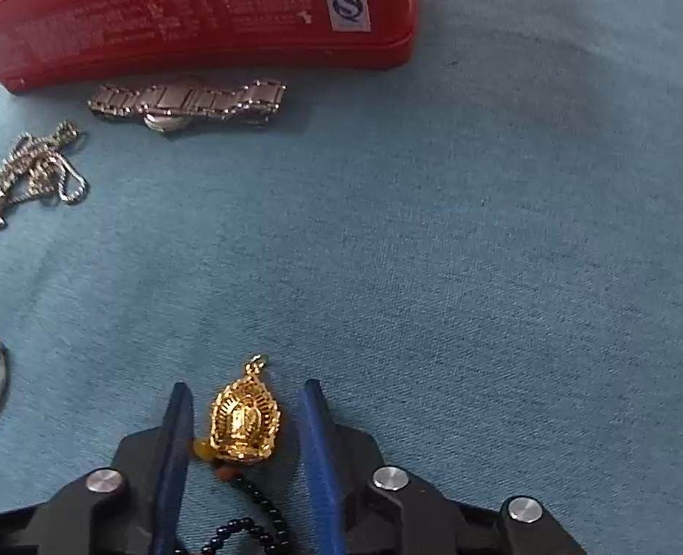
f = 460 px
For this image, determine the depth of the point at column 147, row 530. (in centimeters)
6cm
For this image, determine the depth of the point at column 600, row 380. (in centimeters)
12cm
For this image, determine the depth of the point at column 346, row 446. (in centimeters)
9cm
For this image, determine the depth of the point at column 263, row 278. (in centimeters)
14cm
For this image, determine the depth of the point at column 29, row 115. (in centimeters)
19cm
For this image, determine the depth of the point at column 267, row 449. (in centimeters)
12cm
